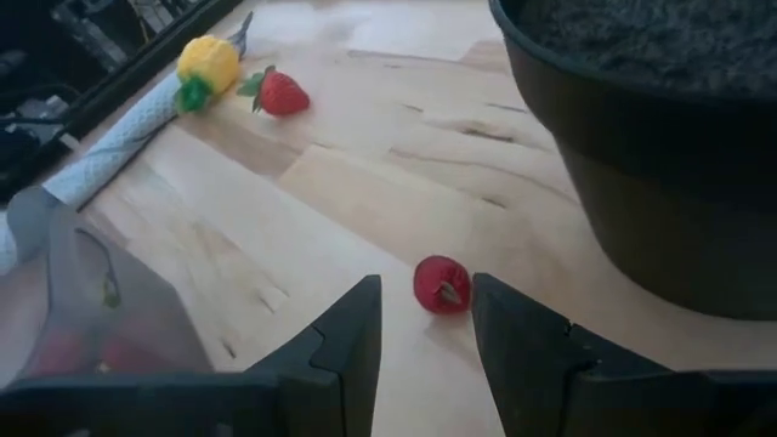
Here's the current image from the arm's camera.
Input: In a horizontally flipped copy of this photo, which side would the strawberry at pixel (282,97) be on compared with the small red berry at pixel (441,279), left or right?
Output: right
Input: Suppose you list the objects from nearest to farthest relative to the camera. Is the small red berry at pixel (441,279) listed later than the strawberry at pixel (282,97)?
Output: no
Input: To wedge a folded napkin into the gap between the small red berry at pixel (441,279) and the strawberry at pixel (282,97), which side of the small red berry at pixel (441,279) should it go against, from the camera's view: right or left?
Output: left
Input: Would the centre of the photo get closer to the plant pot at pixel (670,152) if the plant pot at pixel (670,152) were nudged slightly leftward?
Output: yes
